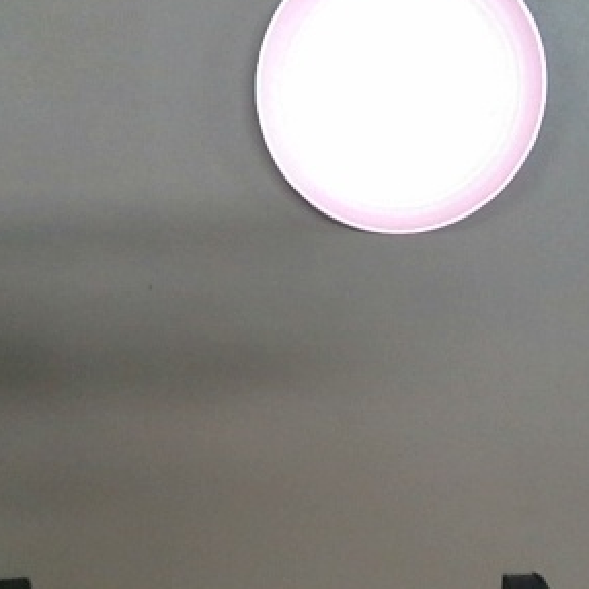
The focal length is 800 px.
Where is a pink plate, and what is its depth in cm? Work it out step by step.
Position in the image: (401, 62)
Opposite edges: (257, 85), (544, 85)
Size in pixels = 544 − 257 = 287 px
True size ≈ 19.4 cm
Distance from the camera = focal length × true size ÷ size in pixels = 800 × 19.4 ÷ 287 = 54.1 cm
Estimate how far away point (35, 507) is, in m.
0.65
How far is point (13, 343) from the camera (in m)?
0.62
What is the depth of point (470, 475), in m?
0.62
